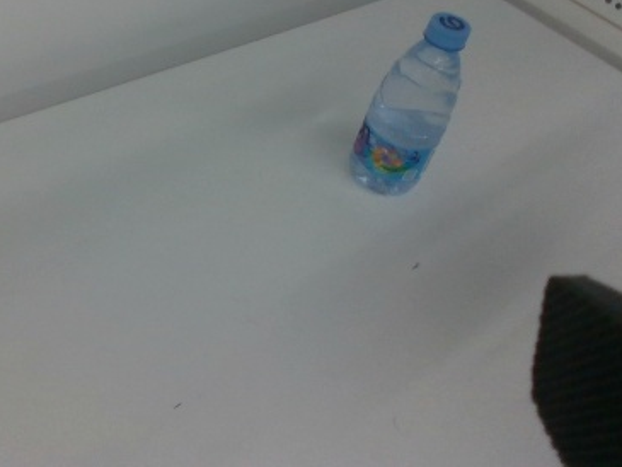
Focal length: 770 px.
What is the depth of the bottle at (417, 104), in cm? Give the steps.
Actual span ≈ 6.1 cm
Endpoints: (381, 86), (449, 120)
Apparent span = √((449 - 381)² + (120 - 86)²) = 76 px
Distance from the camera = focal length · actual span / apparent span = 770 · 6.1 / 76 = 61.8 cm
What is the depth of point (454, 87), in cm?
58.2
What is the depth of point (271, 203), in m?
0.64
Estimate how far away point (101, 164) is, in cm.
65.9
